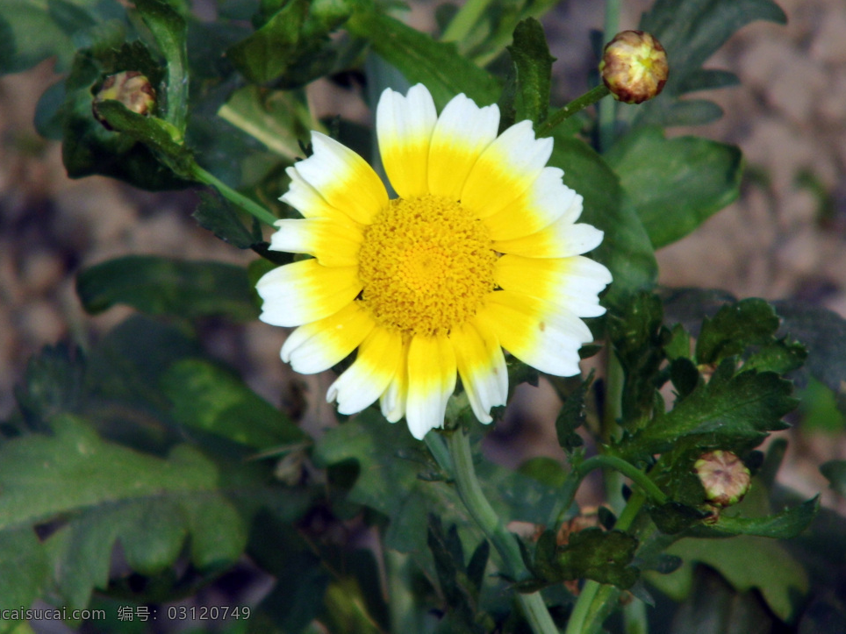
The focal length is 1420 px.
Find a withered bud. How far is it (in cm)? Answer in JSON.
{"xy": [634, 66], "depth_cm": 20.0}
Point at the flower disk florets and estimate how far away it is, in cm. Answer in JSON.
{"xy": [425, 265], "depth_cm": 20.3}
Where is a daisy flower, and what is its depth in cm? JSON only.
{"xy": [433, 261], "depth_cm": 20.4}
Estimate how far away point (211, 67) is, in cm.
25.9
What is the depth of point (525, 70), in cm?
20.4
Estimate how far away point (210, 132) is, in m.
0.253
